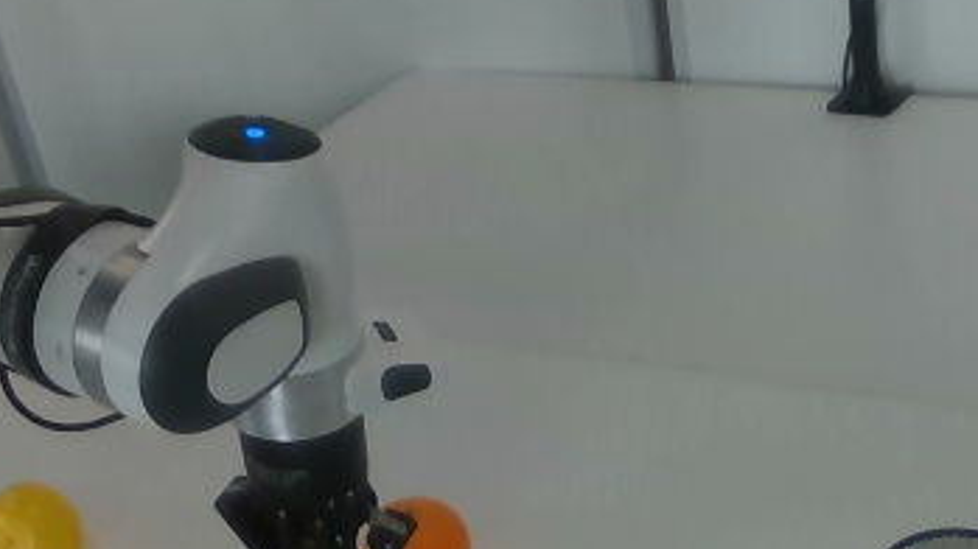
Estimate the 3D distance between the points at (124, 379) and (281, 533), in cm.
23.7
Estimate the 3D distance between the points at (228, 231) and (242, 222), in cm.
0.9
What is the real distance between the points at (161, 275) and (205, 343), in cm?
4.1
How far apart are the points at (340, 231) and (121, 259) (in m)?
0.12
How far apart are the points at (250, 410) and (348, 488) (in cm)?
8.8
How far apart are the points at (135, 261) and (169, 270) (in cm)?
2.1
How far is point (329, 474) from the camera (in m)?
1.02
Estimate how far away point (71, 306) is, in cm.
86.6
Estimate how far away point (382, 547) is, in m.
1.06
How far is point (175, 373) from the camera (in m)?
0.86
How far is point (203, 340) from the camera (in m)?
0.85
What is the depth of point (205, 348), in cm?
85.7
